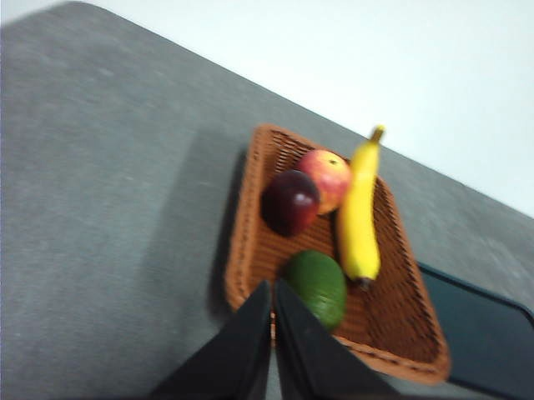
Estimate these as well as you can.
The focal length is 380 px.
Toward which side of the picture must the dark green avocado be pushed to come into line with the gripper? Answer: left
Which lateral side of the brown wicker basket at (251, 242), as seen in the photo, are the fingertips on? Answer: right
